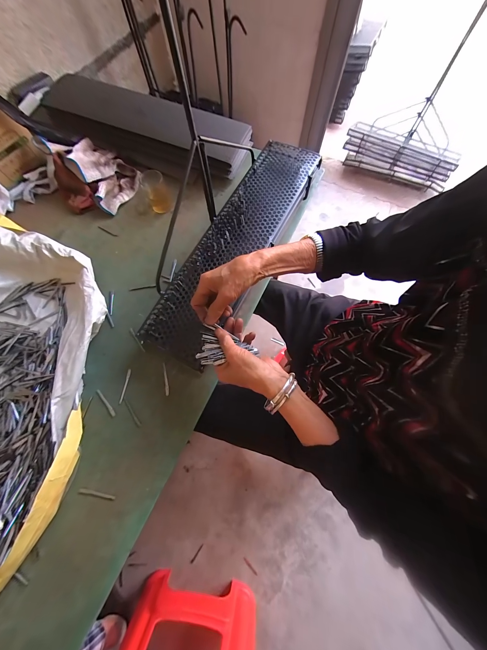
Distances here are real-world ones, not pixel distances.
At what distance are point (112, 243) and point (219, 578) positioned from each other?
1188 mm

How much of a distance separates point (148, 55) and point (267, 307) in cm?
141.3

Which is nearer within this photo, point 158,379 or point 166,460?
point 166,460

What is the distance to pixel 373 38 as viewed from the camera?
4.560ft

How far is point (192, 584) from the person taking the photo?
2.633 ft

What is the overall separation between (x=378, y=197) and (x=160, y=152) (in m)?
1.29

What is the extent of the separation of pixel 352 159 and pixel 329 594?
213.7cm

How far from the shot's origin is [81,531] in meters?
0.38

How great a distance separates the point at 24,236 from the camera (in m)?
0.49

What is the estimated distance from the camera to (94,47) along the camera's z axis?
3.147 ft

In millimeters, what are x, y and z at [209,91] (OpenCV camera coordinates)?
(-178, -1209, 1156)

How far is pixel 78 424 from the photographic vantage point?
0.42 meters

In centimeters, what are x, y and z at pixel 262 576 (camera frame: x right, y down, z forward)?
(6.9, 91.3, 80.9)

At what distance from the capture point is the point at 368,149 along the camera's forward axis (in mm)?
1321

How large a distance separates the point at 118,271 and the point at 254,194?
37.5 centimetres

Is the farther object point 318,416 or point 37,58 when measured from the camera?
point 37,58

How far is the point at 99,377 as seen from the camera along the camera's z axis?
1.560 ft

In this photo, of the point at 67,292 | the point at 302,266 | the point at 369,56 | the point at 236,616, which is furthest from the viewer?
the point at 369,56

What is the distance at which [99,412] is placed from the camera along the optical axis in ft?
1.44

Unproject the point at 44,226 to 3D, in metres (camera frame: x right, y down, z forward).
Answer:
(-0.546, -0.268, 0.610)

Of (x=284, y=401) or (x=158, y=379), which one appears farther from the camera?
(x=158, y=379)

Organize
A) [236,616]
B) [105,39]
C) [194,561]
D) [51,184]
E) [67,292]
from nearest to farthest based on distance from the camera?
1. [67,292]
2. [51,184]
3. [236,616]
4. [194,561]
5. [105,39]

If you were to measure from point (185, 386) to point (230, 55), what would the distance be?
1.29 m
